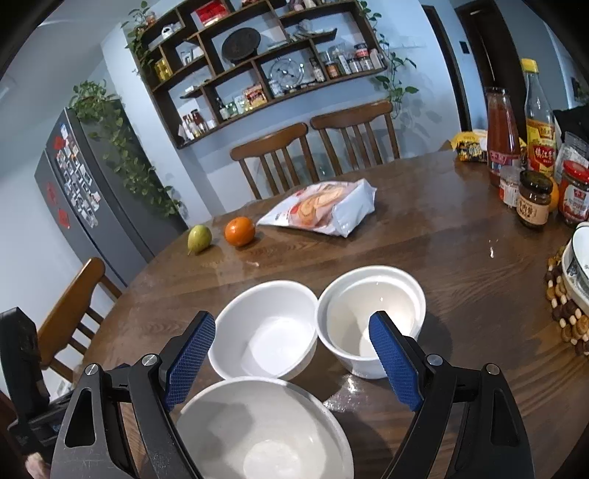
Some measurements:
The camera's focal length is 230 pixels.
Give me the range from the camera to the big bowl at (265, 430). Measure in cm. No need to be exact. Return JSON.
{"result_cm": 14}
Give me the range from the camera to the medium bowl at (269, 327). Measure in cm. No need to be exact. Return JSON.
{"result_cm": 24}
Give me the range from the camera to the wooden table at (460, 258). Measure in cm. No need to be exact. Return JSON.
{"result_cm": 22}
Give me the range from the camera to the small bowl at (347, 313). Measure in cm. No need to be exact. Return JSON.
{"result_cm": 19}
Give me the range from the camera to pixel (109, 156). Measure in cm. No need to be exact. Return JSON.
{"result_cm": 91}
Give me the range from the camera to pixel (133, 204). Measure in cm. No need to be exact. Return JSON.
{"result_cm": 108}
